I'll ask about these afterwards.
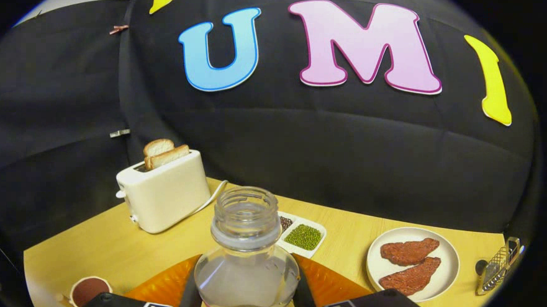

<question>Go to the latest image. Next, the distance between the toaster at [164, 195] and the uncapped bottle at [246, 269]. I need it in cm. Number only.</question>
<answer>40.2</answer>
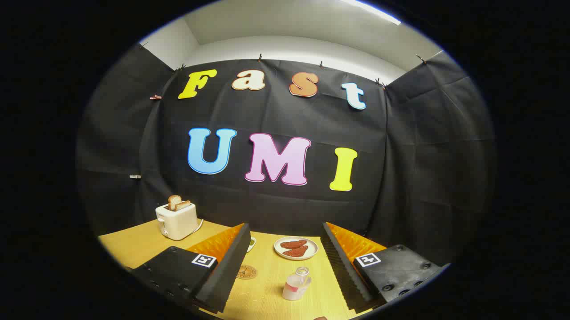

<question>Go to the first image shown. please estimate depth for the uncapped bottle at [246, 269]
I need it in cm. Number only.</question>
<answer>8.9</answer>
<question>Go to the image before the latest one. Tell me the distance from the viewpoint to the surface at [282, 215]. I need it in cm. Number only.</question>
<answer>44.3</answer>
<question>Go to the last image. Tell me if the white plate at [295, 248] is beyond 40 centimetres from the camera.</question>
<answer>Yes</answer>
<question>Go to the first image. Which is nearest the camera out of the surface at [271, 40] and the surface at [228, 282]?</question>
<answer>surface at [228, 282]</answer>
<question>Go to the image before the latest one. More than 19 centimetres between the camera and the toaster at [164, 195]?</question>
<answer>Yes</answer>
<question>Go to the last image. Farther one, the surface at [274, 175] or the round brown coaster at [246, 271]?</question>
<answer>surface at [274, 175]</answer>
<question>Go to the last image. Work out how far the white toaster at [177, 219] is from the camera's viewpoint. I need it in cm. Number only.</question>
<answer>45.2</answer>
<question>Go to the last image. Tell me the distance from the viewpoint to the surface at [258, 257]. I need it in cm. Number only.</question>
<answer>47.5</answer>
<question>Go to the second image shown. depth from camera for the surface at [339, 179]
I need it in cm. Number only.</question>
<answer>83.0</answer>
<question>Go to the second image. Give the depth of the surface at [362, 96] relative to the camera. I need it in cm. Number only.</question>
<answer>88.4</answer>
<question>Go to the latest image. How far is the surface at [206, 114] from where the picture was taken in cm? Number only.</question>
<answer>79.5</answer>
